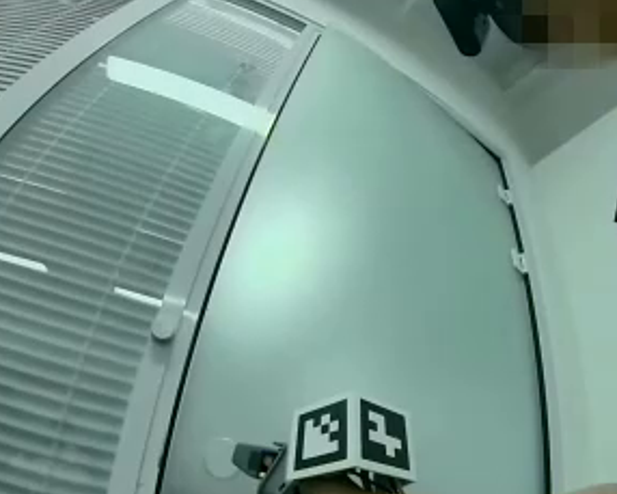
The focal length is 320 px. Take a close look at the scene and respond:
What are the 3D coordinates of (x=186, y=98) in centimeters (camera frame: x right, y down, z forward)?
(-25.2, -31.9, 69.6)

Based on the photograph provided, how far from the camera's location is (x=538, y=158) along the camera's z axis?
139.6 centimetres

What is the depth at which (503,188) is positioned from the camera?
1135mm

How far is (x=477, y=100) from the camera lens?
4.974 feet

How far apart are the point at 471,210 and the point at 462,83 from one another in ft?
3.226

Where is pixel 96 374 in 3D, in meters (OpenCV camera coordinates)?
(-0.284, 0.146, 0.373)

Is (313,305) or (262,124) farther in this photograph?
(262,124)

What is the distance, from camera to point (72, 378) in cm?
36.0

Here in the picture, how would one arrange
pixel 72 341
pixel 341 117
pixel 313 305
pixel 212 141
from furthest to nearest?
pixel 341 117, pixel 212 141, pixel 313 305, pixel 72 341

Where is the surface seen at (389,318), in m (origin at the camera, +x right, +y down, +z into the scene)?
(0.148, 0.127, 0.580)

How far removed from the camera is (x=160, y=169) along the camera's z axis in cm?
57.9

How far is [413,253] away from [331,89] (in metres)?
0.512

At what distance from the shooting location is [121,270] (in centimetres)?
46.1

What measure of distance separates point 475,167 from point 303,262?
0.851 metres

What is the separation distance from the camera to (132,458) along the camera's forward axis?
32.5 cm

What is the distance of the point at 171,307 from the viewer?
1.452 feet

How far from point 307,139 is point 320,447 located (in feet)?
2.163

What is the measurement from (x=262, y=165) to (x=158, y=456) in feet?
1.720

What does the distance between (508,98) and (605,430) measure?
2.078 m

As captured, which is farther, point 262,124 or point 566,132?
point 566,132

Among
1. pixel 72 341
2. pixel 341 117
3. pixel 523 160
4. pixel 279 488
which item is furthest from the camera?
pixel 523 160

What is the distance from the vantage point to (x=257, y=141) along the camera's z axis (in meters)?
0.680

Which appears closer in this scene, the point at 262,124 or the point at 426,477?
the point at 426,477
